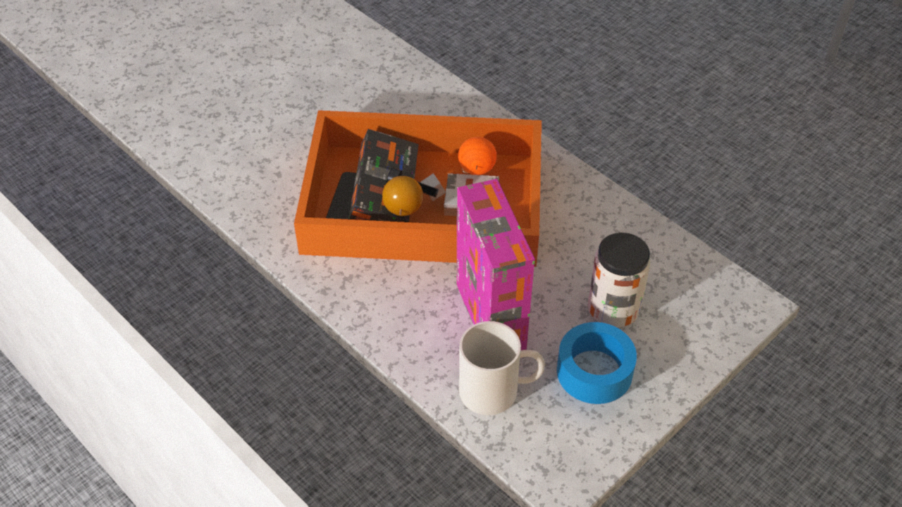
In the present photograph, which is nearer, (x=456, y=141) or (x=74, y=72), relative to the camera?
(x=456, y=141)

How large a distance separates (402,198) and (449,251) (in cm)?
11.1

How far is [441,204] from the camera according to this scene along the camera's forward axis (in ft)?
6.035

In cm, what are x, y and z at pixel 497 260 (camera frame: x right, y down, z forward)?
(6.2, 0.9, 147.6)

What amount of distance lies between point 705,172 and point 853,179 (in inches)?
15.53

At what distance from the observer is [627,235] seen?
1616 mm

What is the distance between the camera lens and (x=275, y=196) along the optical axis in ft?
6.086

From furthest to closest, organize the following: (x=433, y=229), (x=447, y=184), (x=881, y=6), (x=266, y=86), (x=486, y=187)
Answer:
(x=881, y=6) > (x=266, y=86) > (x=447, y=184) > (x=433, y=229) > (x=486, y=187)

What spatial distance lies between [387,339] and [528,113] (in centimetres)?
160.4

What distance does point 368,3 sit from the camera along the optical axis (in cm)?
347.3

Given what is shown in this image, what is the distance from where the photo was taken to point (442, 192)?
181.5 centimetres

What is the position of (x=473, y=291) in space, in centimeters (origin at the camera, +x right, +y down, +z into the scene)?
(3.3, 5.5, 161.6)

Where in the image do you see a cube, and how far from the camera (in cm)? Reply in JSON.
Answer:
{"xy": [434, 184], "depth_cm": 180.2}

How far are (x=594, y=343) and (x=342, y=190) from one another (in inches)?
19.98

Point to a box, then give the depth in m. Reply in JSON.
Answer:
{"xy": [493, 259], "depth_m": 1.476}

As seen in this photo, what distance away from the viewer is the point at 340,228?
1.717 m

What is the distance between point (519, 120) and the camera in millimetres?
1866

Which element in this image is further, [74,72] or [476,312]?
[74,72]

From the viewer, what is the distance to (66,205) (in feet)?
9.561
